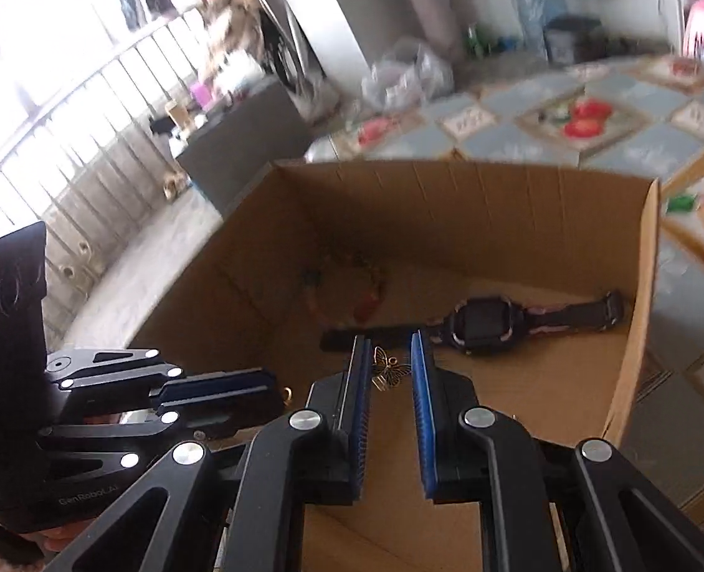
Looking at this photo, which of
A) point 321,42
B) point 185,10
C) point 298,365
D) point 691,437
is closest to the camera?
point 691,437

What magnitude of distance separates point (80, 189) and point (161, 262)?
905mm

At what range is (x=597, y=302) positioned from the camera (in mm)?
222

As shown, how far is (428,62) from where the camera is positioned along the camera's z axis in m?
1.463

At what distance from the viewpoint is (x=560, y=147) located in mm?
342

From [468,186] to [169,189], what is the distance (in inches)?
96.19

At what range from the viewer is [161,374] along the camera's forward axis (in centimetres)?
16.2

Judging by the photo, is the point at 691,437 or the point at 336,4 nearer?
the point at 691,437

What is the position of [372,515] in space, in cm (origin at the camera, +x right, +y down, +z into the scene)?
(1.0, 15.1, 21.9)

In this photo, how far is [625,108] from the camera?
1.074 feet

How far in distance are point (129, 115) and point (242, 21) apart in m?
1.017

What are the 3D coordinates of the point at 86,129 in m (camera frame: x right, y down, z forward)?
(-1.706, -0.922, 1.846)

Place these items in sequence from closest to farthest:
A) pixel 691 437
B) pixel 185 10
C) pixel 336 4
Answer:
pixel 691 437, pixel 336 4, pixel 185 10

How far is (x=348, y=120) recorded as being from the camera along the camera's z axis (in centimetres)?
169.3

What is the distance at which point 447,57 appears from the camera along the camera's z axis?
1.672 meters

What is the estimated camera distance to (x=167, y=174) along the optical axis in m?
2.325

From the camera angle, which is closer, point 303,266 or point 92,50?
point 303,266

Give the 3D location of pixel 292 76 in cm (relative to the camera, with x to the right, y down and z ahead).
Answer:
(-34.0, -110.1, 181.0)

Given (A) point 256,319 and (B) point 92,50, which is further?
(B) point 92,50

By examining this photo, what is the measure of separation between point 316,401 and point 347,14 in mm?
1844

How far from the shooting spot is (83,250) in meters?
2.000

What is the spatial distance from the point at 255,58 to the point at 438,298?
6.091 ft

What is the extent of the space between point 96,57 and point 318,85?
153.3 centimetres
